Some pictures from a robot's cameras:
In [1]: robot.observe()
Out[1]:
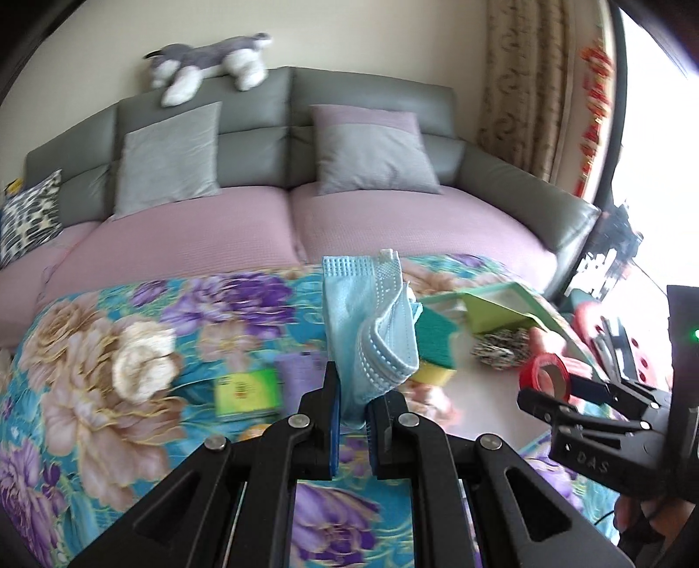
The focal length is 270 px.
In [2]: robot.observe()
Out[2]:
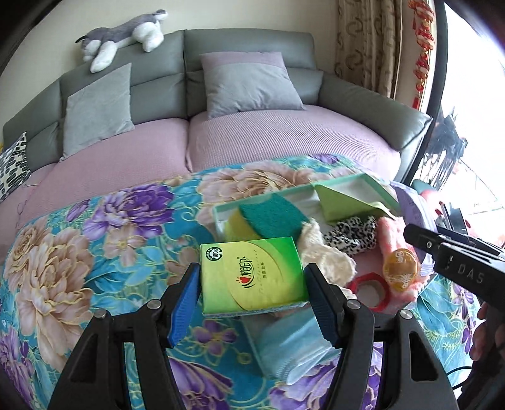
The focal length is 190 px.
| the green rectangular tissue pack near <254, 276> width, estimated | 61 millimeters |
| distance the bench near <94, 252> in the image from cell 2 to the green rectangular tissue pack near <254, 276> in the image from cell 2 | 294 millimeters |
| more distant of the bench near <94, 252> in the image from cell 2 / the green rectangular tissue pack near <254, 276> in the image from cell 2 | the bench |
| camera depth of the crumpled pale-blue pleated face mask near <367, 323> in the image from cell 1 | 102 millimeters |
